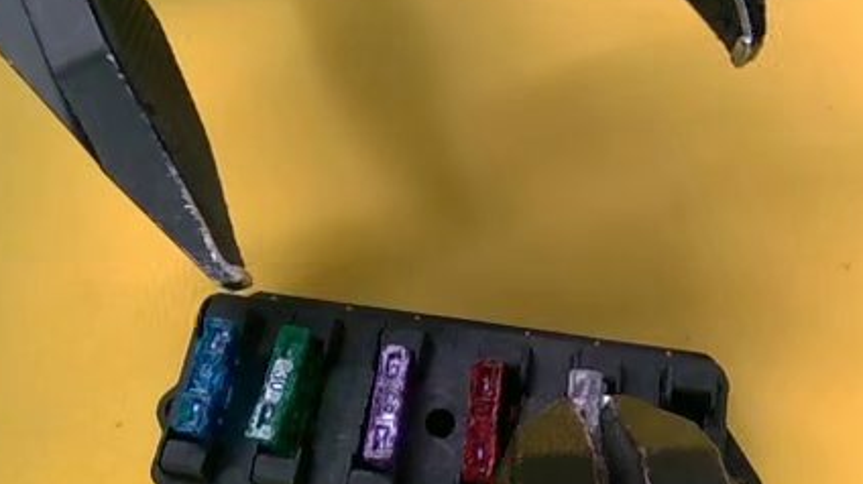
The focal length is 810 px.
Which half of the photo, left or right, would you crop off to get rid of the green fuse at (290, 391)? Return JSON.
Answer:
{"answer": "left"}
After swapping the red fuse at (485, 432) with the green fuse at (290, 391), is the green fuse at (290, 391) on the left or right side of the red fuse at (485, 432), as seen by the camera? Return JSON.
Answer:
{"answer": "right"}
